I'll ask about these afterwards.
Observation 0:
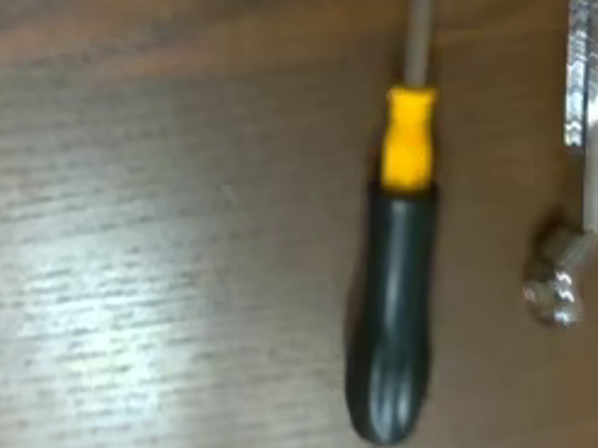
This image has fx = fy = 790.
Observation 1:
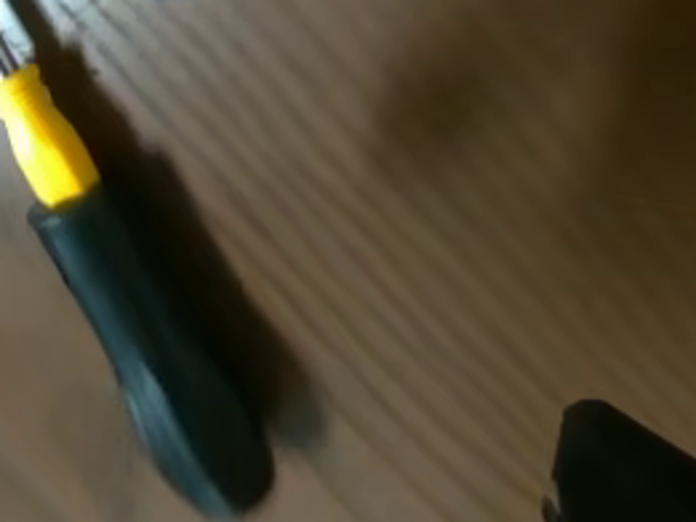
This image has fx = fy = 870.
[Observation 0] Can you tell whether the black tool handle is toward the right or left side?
Right
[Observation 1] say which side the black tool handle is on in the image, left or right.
Left
